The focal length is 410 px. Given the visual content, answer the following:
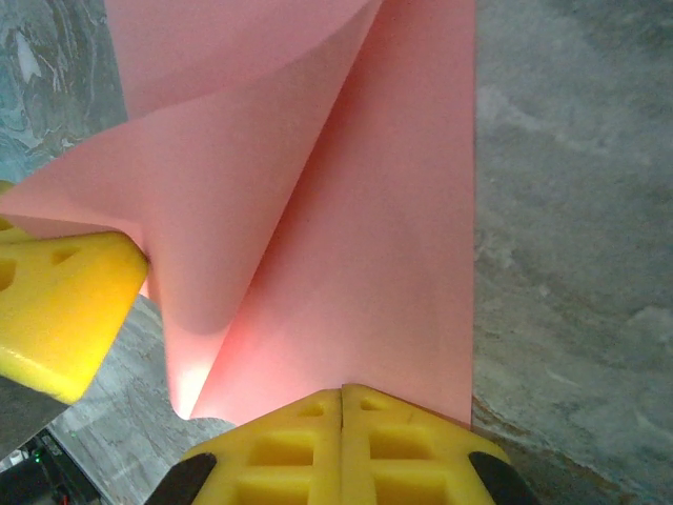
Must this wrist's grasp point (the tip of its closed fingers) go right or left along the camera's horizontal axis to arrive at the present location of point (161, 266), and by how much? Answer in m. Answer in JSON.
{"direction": "left", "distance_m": 0.046}

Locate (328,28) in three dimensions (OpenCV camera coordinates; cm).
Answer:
(-0.2, -3.7, 6.7)

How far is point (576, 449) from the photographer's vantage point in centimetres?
6.3

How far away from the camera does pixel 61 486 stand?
38.9 cm

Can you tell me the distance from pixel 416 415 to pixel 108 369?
0.643 feet

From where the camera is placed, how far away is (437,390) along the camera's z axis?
0.076m

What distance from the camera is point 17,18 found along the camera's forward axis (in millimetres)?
154

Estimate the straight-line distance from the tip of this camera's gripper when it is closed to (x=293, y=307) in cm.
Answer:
2.5

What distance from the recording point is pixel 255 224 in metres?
0.087

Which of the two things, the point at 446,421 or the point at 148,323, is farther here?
the point at 148,323

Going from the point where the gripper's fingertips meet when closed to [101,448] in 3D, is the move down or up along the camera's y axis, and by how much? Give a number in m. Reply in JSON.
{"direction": "down", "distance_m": 0.102}

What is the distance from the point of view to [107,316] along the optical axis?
9.9 centimetres

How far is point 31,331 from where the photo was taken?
3.30 inches

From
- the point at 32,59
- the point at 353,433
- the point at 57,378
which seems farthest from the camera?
the point at 32,59

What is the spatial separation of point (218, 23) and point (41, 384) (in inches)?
3.46

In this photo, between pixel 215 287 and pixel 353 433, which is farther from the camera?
pixel 215 287

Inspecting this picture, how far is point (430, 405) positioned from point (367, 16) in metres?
0.069

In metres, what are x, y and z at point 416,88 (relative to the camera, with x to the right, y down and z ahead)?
(0.012, -0.025, 0.062)

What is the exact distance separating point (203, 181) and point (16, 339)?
0.049 metres

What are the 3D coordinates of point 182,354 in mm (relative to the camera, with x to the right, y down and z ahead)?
(-45, 29, 119)

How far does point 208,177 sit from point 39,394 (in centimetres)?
6.4

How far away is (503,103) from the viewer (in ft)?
0.181

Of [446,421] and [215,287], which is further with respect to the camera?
[215,287]

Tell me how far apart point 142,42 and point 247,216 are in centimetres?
6.0

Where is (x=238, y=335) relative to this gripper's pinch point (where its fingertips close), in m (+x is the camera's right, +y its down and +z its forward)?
(-0.028, -0.013, 0.018)

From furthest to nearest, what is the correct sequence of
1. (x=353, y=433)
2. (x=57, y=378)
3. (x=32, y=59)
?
(x=32, y=59) > (x=57, y=378) > (x=353, y=433)

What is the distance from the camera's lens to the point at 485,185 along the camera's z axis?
6.0 centimetres
